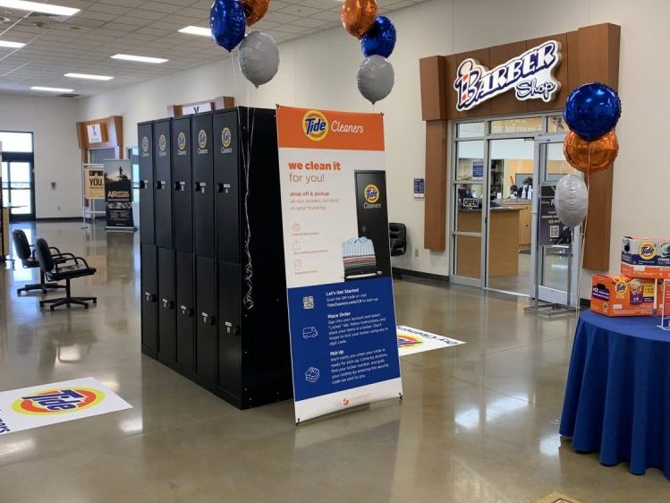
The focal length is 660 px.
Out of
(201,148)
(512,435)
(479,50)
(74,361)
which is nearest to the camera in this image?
(512,435)

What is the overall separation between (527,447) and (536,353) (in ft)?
7.24

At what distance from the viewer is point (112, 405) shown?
14.8 feet

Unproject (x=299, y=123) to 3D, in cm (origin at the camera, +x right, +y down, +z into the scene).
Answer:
(-22, -81, 414)

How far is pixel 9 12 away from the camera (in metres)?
10.5

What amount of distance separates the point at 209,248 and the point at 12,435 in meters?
1.69

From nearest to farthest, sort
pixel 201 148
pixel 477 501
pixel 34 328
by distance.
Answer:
1. pixel 477 501
2. pixel 201 148
3. pixel 34 328

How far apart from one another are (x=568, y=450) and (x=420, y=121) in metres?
7.09

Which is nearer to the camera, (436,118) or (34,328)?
(34,328)

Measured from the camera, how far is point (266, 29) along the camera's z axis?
11.6 metres

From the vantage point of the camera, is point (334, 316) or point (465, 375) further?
point (465, 375)

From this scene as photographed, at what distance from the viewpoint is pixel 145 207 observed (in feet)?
18.8

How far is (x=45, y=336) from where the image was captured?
6512mm

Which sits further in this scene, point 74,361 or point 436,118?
point 436,118

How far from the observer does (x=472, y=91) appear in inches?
356

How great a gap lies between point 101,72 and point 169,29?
5.71 metres

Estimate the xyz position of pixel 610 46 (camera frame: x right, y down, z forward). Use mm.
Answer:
(3115, -2321, 7345)

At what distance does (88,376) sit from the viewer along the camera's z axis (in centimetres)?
519

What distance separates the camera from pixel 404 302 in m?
8.28

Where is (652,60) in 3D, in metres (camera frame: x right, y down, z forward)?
(3.49, -2.10, 7.12)

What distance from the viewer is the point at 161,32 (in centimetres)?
1201

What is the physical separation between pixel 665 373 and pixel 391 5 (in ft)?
26.2

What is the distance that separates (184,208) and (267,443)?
203 cm
